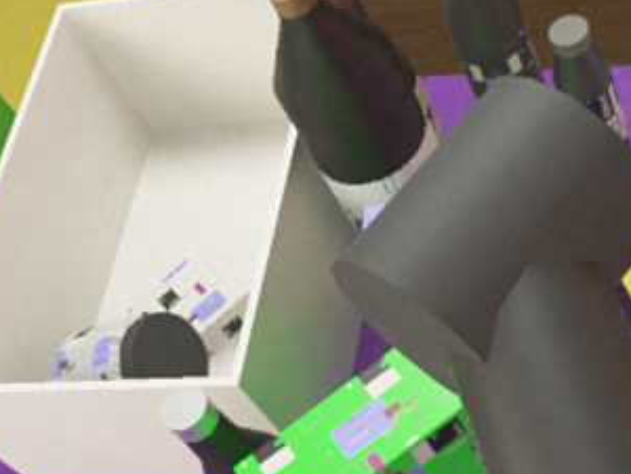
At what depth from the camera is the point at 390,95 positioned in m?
0.87

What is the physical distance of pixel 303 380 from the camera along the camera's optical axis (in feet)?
3.06

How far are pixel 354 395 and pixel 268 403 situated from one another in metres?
0.12

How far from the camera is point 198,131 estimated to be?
1.24 meters

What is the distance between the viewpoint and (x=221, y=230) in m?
1.16

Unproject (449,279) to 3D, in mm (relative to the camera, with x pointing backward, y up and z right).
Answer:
(-428, -14, 45)

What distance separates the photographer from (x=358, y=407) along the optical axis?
30.08 inches

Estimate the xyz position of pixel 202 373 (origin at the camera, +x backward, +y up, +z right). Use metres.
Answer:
(-1.009, -0.108, -0.088)

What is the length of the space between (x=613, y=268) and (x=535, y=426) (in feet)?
0.25

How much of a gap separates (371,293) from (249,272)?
660 mm

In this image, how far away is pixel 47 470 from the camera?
3.384 feet

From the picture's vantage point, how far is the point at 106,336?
98.9 centimetres

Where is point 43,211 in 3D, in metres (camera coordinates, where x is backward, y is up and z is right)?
(-1.093, 0.020, -0.225)

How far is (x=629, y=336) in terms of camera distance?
0.43 metres

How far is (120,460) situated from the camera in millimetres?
986
